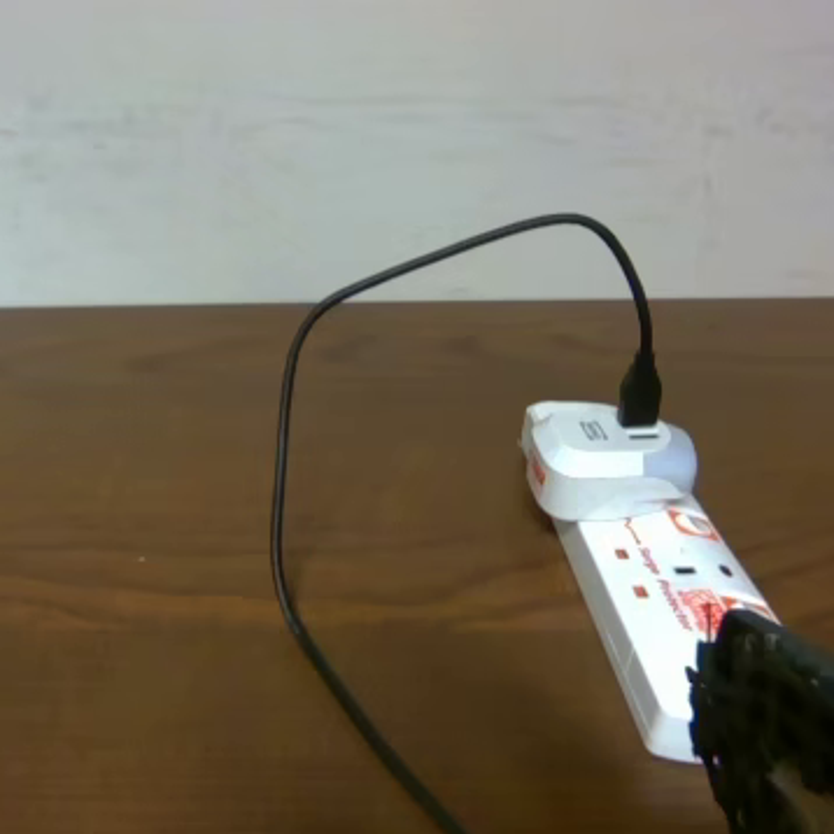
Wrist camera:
- If the gripper moved left, as seen from its wrist camera, would that carry it toward the white adapter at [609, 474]?
[1] yes
[2] no
- [2]
- Does the white adapter lie within pixel columns width / 2 to width?
[1] no
[2] yes
- [2]
